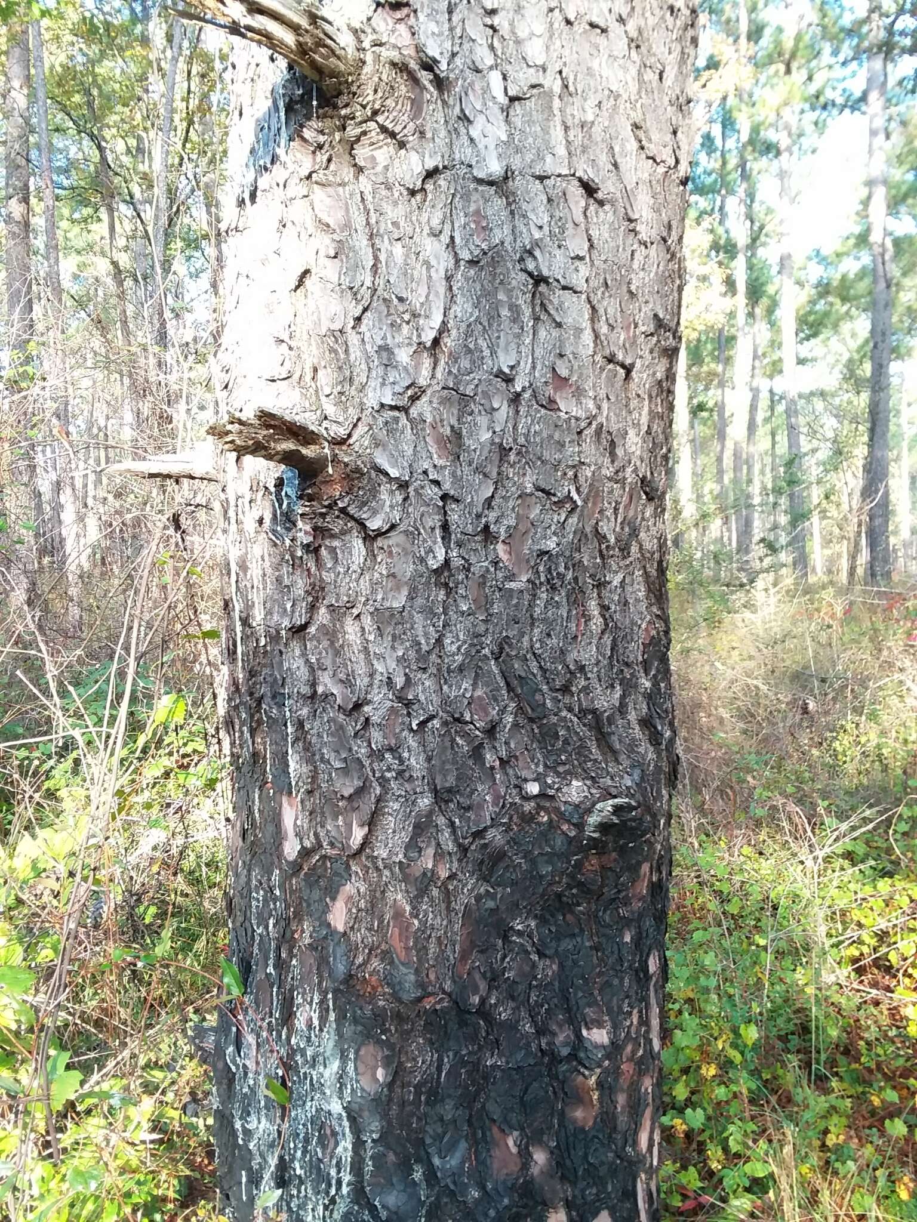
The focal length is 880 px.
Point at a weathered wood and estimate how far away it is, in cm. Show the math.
Pixel: (168, 466)
Edges: (102, 469), (213, 463)
Span in pixels = √((213 - 102)² + (469 - 463)²) = 111 px
Actual span ≈ 12.0 cm
Distance = focal length × actual span / span in pixels = 880 × 12.0 / 111 = 95.1 cm
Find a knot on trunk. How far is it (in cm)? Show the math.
Pixel: (282, 443)
Edges: (212, 424), (353, 463)
Span in pixels = √((353 - 212)² + (463 - 424)²) = 146 px
Actual span ≈ 11.9 cm
Distance = focal length × actual span / span in pixels = 880 × 11.9 / 146 = 71.7 cm
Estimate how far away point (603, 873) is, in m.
0.801
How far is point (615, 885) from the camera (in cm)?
81.0
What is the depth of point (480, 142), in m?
0.772
